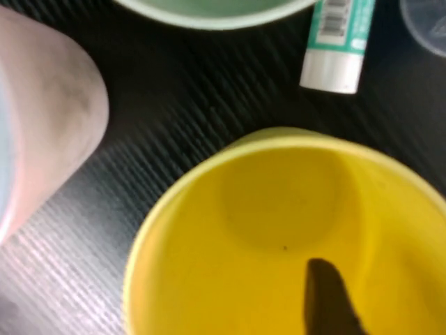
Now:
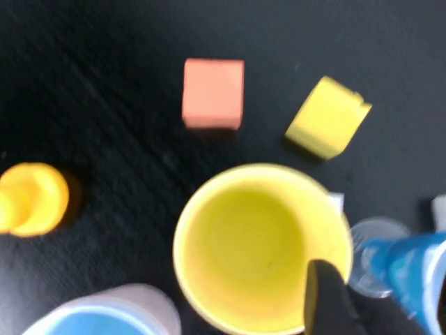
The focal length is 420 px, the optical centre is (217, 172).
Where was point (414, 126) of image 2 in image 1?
out of view
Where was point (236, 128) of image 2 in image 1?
out of view
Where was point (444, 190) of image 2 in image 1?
out of view
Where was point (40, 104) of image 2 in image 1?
out of view
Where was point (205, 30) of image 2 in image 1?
out of view
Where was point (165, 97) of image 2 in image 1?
out of view
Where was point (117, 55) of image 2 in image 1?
out of view
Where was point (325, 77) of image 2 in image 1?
out of view
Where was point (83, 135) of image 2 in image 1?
out of view
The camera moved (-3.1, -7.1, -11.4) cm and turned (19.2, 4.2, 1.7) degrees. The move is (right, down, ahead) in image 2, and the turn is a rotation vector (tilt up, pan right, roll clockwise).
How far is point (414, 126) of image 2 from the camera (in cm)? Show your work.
Match in image 1: out of view, so can't triangulate
Estimated depth ≈ 28.9 cm
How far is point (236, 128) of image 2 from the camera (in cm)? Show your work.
Match in image 1: out of view, so can't triangulate
Estimated depth ≈ 28.5 cm
